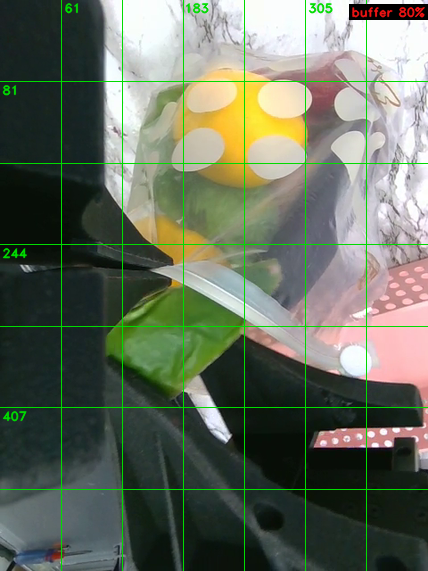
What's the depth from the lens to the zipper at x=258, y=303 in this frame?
13.2 cm.
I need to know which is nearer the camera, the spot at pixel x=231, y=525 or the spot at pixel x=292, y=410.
The spot at pixel x=231, y=525.
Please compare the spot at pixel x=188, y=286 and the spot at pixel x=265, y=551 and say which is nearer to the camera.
The spot at pixel x=265, y=551.
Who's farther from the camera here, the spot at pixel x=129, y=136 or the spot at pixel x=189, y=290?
The spot at pixel x=129, y=136.
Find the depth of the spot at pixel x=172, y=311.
13.5 cm.
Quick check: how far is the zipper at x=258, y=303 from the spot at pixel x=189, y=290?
2.8 cm.
